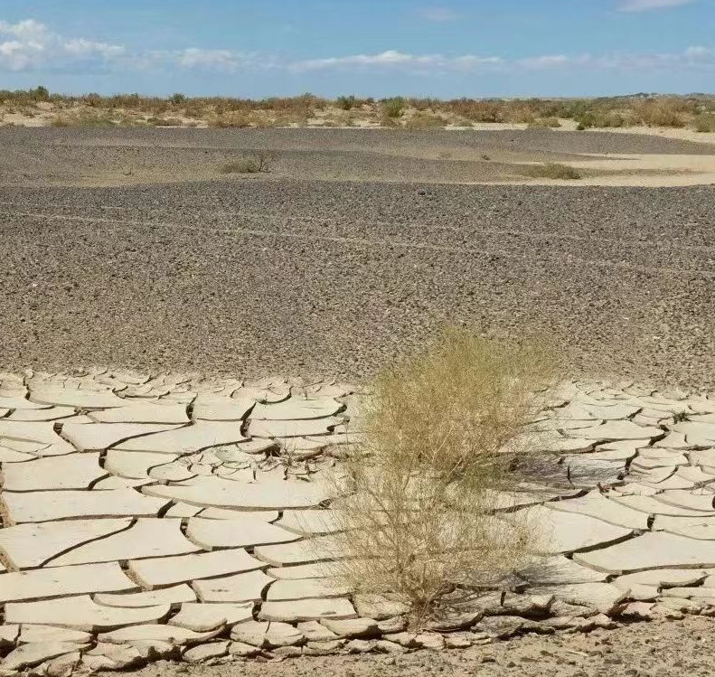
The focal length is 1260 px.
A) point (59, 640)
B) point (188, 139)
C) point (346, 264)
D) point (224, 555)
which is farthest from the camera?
point (188, 139)

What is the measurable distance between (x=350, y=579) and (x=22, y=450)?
248 centimetres

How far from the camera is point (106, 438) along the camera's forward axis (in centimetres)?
694

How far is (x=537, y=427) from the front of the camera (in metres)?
7.07

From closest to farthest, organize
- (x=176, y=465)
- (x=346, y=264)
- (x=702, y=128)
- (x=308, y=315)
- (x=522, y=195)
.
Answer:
(x=176, y=465) → (x=308, y=315) → (x=346, y=264) → (x=522, y=195) → (x=702, y=128)

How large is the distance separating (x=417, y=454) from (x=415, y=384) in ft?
1.47

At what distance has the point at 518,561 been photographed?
206 inches

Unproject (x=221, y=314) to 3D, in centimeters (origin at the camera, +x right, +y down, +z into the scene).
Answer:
(-108, -19, 997)

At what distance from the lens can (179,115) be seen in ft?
162

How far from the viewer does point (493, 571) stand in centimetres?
514

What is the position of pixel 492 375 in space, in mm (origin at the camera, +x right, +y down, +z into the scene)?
(673, 185, 6342)

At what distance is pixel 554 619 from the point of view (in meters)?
4.86

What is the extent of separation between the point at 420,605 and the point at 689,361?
4.66 meters

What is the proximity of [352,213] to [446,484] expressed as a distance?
9.83 meters

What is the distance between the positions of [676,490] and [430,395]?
1335 mm

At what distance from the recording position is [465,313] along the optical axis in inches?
396

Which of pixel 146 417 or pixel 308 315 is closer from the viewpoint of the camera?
pixel 146 417

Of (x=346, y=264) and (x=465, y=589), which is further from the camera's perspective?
(x=346, y=264)

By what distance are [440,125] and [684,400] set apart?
36952 mm

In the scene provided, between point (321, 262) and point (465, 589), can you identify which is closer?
point (465, 589)

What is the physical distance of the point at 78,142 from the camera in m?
29.2

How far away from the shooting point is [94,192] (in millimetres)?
17460

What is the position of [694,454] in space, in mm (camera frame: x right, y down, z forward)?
(1810, 620, 6860)
